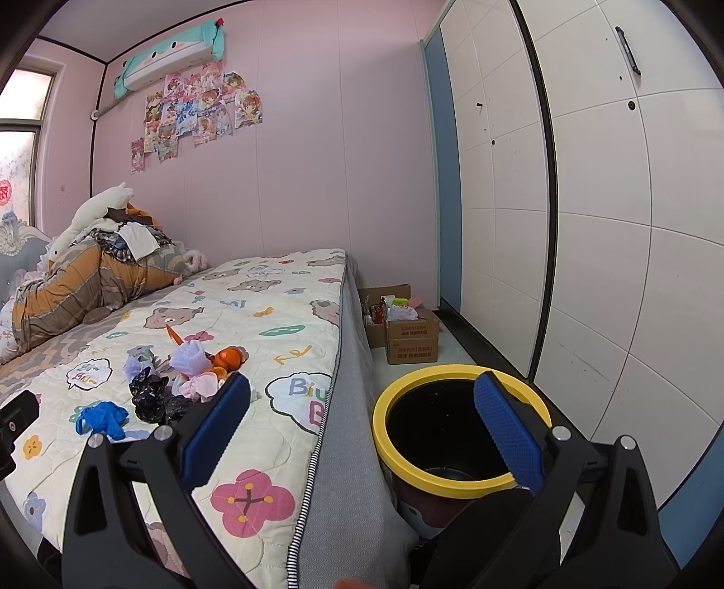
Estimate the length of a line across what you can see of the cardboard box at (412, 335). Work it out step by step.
True size ~ 28.3 cm
Edges: (386, 335), (438, 335)
Size in the image = 438 - 386 = 52 px
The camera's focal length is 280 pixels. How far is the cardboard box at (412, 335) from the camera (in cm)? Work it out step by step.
Depth = focal length * true size / size in the image = 280 * 28.3 / 52 = 152.4 cm
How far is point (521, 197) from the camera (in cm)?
88.2
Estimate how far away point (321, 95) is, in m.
1.53
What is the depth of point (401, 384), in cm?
44.9
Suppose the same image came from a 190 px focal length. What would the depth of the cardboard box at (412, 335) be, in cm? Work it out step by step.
Depth = focal length * true size / size in the image = 190 * 28.3 / 52 = 103.4 cm
